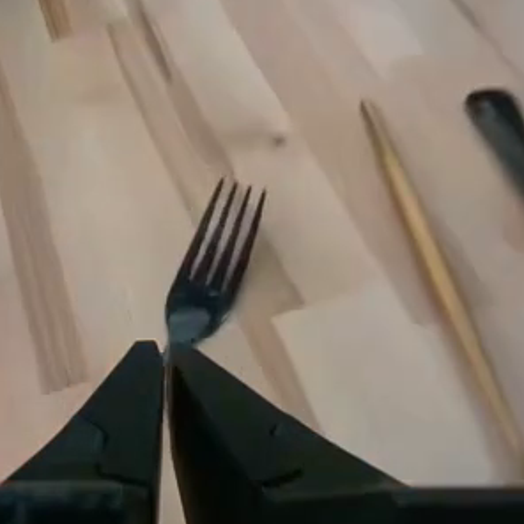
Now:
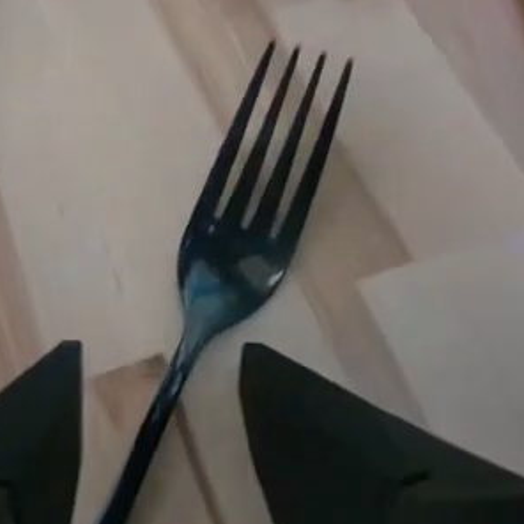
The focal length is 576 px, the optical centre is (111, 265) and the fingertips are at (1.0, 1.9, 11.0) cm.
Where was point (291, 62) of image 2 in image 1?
[232, 191]
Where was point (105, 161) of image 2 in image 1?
[124, 245]
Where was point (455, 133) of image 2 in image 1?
[333, 233]
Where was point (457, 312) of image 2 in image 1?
[329, 336]
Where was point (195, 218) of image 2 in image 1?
[177, 280]
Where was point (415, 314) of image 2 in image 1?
[304, 337]
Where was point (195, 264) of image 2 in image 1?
[176, 307]
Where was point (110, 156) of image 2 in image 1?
[127, 242]
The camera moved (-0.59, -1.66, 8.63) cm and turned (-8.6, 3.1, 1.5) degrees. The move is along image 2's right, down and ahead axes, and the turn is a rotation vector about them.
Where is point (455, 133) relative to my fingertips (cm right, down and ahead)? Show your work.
Same point in image 1: (333, 233)
Lens distortion: small
Without the rotation = (333, 233) rotated by (8.6, -3.1, -1.5) degrees = (300, 141)
Parallax in x = 300 - 455 = -155 px
Pixels from centre = 300 - 111 = 189 px
Depth = (focal length * move right - pixels from centre * move ahead) / parallax = (576 * (-0.59) - 189 * 8.63) / (-155) = (-339.84 - 1631.07) / (-155) = -1970.91 / (-155) = 12.7 cm
Right of the camera = (x - centre x) * depth / focal length = (455 - 111) * 12.7 / 576 = 7.6 cm
Down from the camera = (y - centre y) * depth / focal length = (133 - 265) * 12.7 / 576 = -2.9 cm
Offset = (right, down, depth) - fingertips = (7.6, -2.9, 12.7) - (1.0, 1.9, 11.0) = (6.6, -4.8, 1.7) cm
Between the fingers? no
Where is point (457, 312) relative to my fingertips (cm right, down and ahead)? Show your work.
Same point in image 1: (329, 336)
Lens distortion: small
Without the rotation = (329, 336) rotated by (8.6, -3.1, -1.5) degrees = (293, 243)
Parallax in x = 293 - 457 = -164 px
Pixels from centre = 293 - 111 = 182 px
Depth = (focal length * move right - pixels from centre * move ahead) / parallax = (576 * (-0.59) - 182 * 8.63) / (-164) = (-339.84 - 1570.66) / (-164) = -1910.5 / (-164) = 11.6 cm
Right of the camera = (x - centre x) * depth / focal length = (457 - 111) * 11.6 / 576 = 7.0 cm
Down from the camera = (y - centre y) * depth / focal length = (312 - 265) * 11.6 / 576 = 0.9 cm
Offset = (right, down, depth) - fingertips = (7.0, 0.9, 11.6) - (1.0, 1.9, 11.0) = (6.0, -1.0, 0.6) cm
Between the fingers? no
